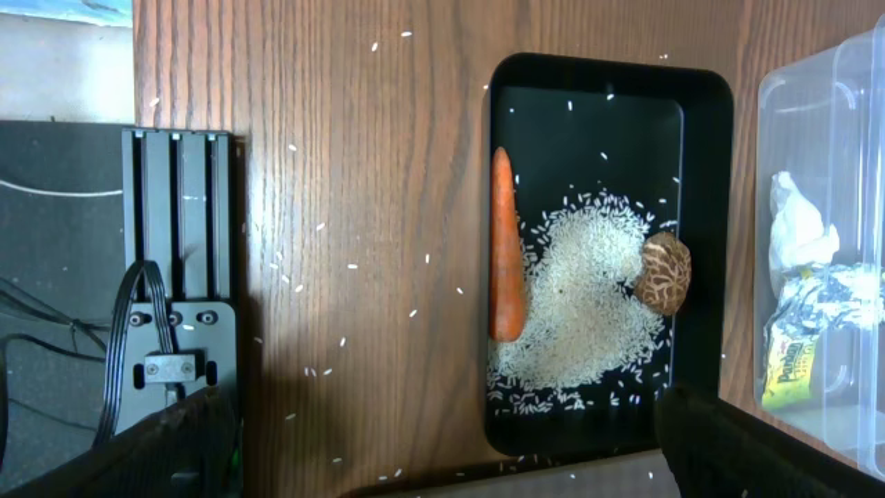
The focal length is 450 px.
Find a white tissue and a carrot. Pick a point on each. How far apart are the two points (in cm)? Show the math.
White tissue: at (804, 246), depth ~ 36.3 cm
Carrot: at (508, 285), depth ~ 30.9 cm
Gap in the image plane ~ 25.1 cm
Depth gap = 36.3 - 30.9 = 5.4 cm
Distance = sqrt(gap in the image plane**2 + depth gap**2) = sqrt(25.1**2 + 5.4**2) = 25.7 cm
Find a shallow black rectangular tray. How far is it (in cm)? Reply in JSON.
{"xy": [650, 115], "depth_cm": 34.8}
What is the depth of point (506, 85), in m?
0.320
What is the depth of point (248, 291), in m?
0.300
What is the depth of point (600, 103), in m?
0.339
